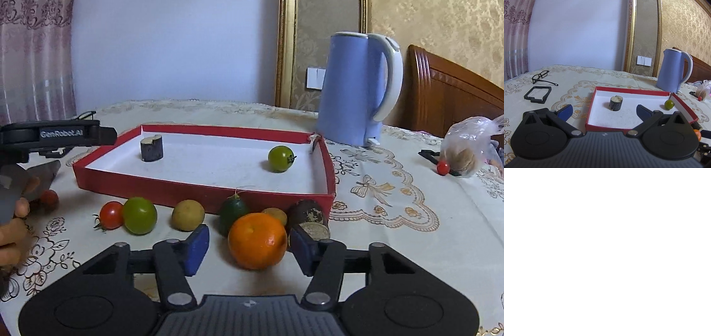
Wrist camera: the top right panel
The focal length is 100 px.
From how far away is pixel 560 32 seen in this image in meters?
0.902

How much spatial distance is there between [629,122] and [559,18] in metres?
1.196

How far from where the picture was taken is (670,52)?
407mm

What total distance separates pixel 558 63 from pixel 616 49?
0.673m

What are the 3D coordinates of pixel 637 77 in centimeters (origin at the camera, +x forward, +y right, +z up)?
(63.6, 22.4, 2.8)

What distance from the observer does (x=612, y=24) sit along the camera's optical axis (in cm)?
91.0

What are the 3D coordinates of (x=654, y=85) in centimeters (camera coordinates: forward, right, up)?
(51.3, 29.1, -2.3)

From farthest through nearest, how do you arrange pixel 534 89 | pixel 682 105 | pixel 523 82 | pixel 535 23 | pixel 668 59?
pixel 535 23
pixel 668 59
pixel 523 82
pixel 534 89
pixel 682 105

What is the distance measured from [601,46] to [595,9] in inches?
17.41

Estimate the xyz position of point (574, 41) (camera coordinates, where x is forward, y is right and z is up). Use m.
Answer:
(0.948, -0.334, 0.439)

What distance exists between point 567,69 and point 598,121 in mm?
531

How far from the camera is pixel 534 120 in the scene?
0.225 ft

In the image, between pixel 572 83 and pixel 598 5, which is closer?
pixel 572 83

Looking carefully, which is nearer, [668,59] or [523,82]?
[523,82]

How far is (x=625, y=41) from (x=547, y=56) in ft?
2.990

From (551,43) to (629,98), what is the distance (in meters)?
1.053

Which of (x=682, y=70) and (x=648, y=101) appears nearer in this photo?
(x=648, y=101)

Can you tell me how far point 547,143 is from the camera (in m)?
0.043

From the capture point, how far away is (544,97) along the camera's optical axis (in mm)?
269

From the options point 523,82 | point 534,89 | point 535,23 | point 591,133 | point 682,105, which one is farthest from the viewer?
point 535,23

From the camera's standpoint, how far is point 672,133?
4.9 centimetres

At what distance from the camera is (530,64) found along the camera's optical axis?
3.236 feet

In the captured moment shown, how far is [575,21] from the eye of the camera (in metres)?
0.877
